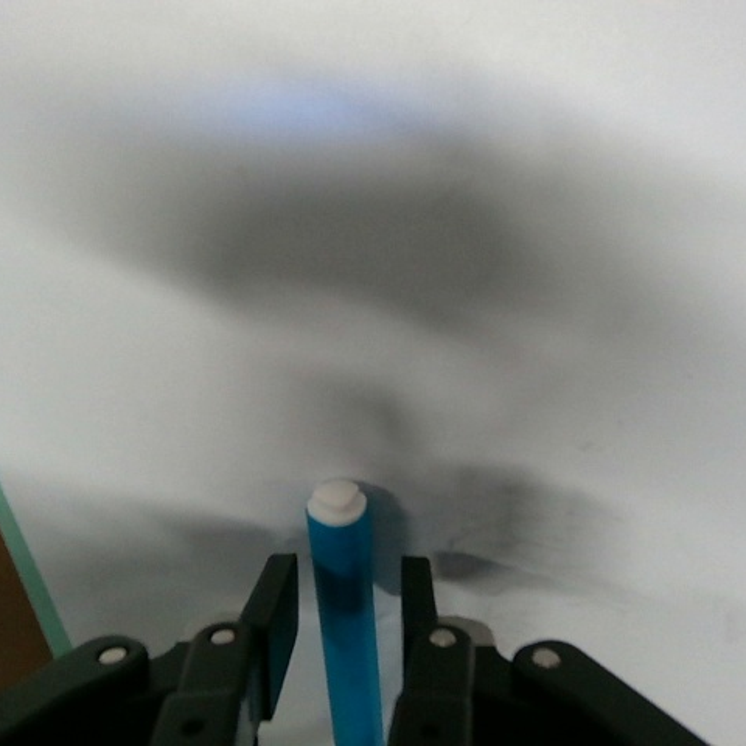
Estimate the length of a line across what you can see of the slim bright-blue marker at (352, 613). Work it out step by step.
Real span ~ 1.5 cm
Edges: (319, 615), (375, 612)
Span in pixels = sqrt((375 - 319)**2 + (615 - 612)**2) = 56 px
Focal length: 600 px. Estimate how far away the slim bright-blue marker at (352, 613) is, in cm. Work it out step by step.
Depth = focal length * real span / span in pixels = 600 * 1.5 / 56 = 16.1 cm
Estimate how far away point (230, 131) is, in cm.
13.0
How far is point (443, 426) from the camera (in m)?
0.15
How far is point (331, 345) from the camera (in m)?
0.15
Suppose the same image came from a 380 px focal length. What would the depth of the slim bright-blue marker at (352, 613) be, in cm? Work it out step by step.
Depth = focal length * real span / span in pixels = 380 * 1.5 / 56 = 10.2 cm
